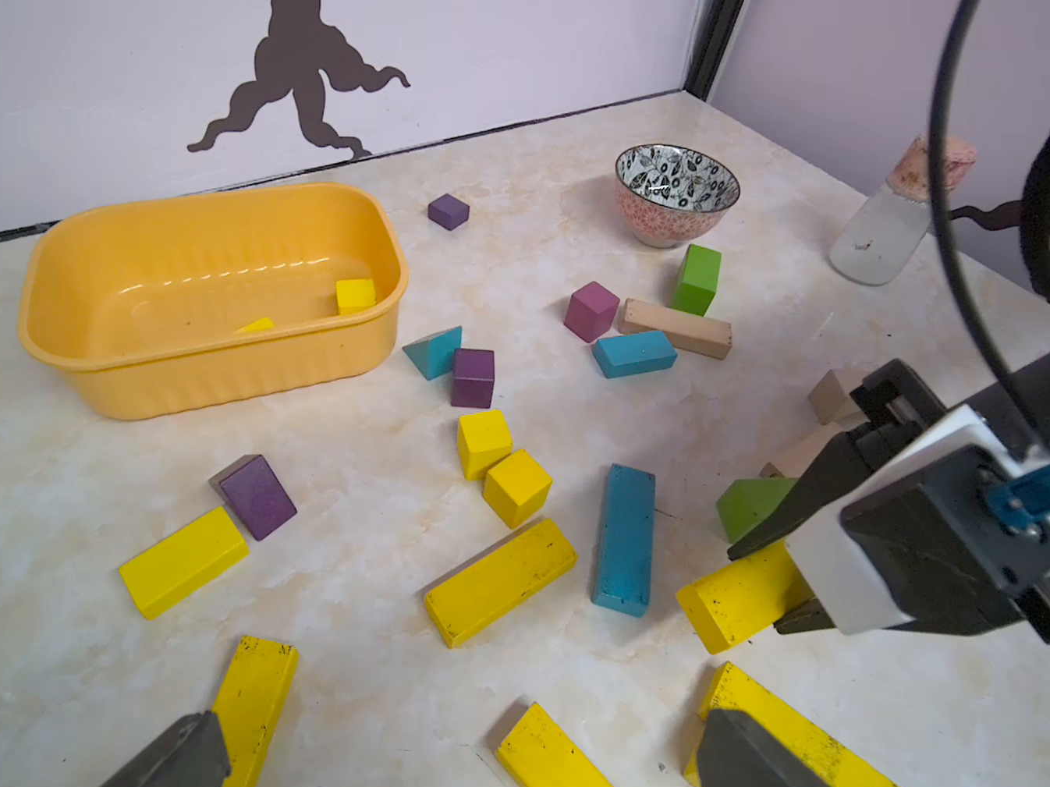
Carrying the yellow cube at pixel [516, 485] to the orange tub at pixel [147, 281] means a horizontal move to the left in the frame.
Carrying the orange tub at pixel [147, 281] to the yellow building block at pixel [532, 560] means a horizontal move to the right in the frame.
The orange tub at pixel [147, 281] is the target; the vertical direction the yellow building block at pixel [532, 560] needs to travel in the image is up.
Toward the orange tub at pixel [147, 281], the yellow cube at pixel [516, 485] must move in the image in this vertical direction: up.
